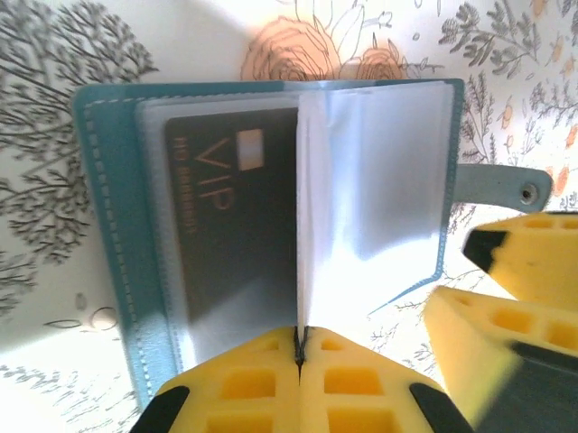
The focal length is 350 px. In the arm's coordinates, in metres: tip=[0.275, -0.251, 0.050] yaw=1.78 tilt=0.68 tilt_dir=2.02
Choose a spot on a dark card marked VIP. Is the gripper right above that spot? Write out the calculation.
Dark card marked VIP: at (225, 225)
Spot straight below the gripper: (244, 302)
Error right in the image ≈ -0.005 m
Error up in the image ≈ 0.028 m
Image right, in the arm's axes = (cos(yaw), sin(yaw)) = (cos(1.78), sin(1.78)) = (-0.208, 0.978)
Image up, in the arm's axes = (-sin(yaw), cos(yaw)) = (-0.978, -0.208)
Move = error right · image right + error up · image up = -0.005 · (-0.208, 0.978) + 0.028 · (-0.978, -0.208) = (-0.026, -0.011) m
Goal = tip + move = (0.275, -0.251) + (-0.026, -0.011) = (0.249, -0.262) m
Distance to move = √((-0.026)² + (-0.011)²) = 0.028 m
Lined up (within 0.02 m)? 0.028 ≥ 0.02, so no
